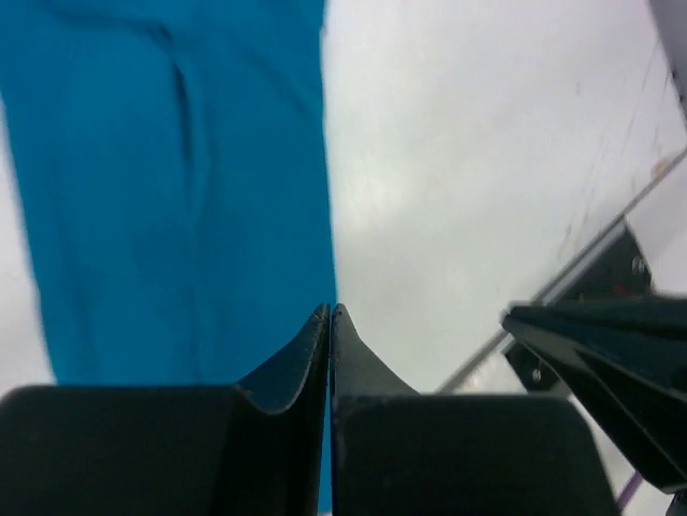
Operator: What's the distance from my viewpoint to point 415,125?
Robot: Point 415,125 sits 34.6 cm from the camera.
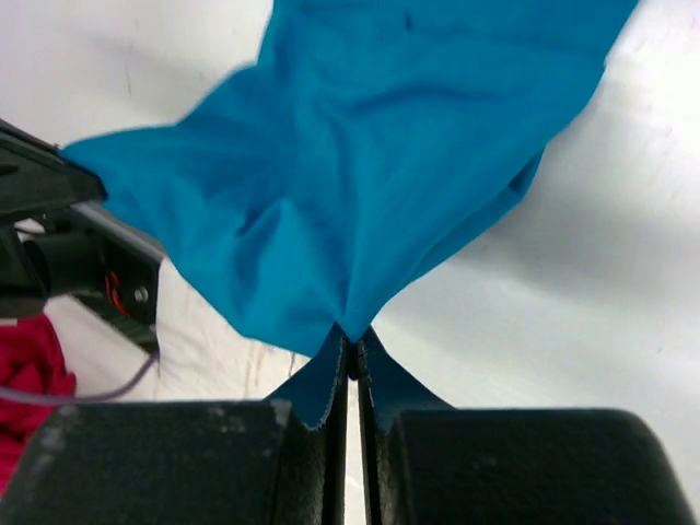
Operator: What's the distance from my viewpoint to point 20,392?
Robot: Point 20,392 sits 51.1 cm from the camera.
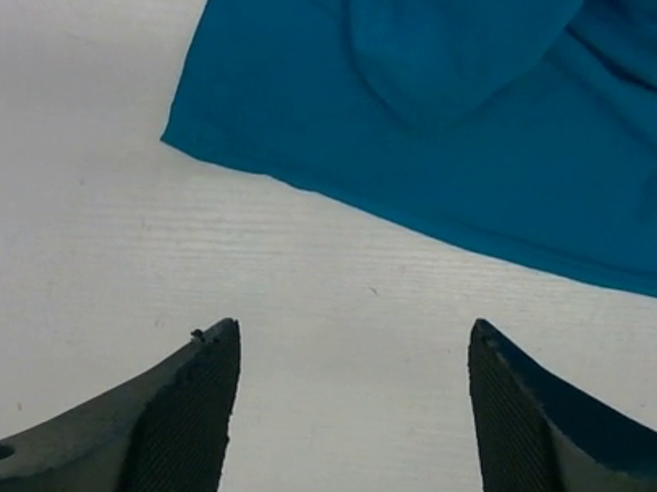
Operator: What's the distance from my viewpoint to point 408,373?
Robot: Point 408,373 sits 27.7 cm from the camera.
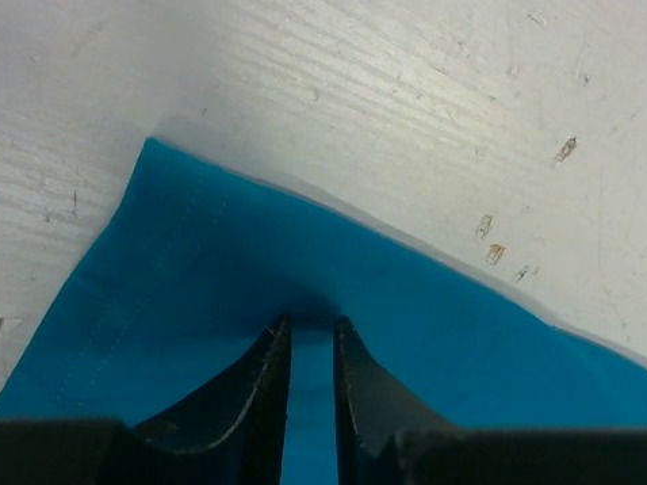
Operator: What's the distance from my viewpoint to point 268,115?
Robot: Point 268,115 sits 13.4 cm from the camera.
